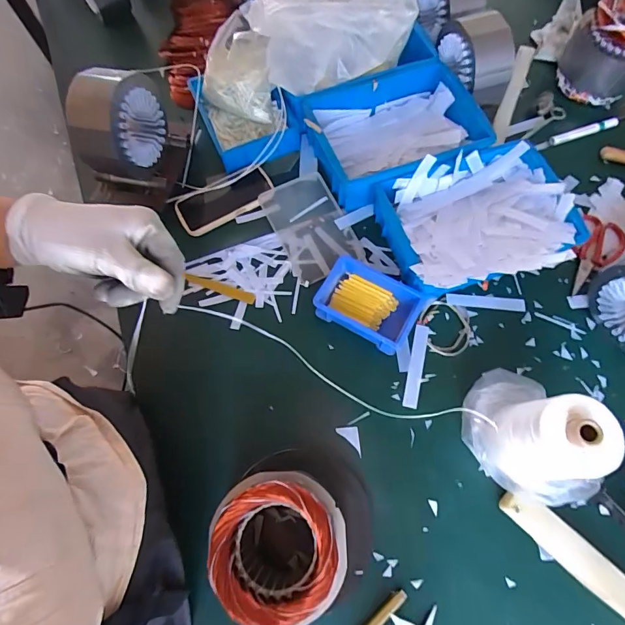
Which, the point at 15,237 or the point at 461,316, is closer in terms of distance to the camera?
the point at 15,237

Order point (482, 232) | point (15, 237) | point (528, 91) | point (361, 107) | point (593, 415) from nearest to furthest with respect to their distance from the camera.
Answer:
point (15, 237), point (593, 415), point (482, 232), point (361, 107), point (528, 91)

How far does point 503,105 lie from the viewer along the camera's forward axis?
809 mm

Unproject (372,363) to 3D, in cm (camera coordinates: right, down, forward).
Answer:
(9.3, 8.0, 62.9)

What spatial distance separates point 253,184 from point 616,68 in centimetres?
69.7

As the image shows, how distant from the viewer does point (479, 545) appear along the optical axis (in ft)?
1.755

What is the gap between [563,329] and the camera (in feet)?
2.118

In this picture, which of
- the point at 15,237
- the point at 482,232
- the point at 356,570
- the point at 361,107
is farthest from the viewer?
the point at 361,107

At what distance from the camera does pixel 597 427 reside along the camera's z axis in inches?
16.41

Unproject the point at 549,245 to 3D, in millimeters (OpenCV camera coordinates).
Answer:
(342, -96, 584)

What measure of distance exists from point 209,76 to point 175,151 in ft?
0.457

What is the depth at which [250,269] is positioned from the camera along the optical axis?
27.14 inches

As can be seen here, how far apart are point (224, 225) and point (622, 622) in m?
0.786

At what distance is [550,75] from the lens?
0.847 meters

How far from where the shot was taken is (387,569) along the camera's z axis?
0.528 m

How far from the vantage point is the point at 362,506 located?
561 mm

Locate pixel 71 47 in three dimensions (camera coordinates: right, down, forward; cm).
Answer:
(-71.3, -78.4, 119.8)

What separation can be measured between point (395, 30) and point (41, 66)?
2.250 m

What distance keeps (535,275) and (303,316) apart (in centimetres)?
39.8

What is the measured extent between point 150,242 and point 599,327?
67.0cm

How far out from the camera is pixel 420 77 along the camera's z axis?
0.753 m

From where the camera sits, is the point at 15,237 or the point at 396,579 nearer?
the point at 15,237

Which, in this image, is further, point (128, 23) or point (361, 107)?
point (128, 23)
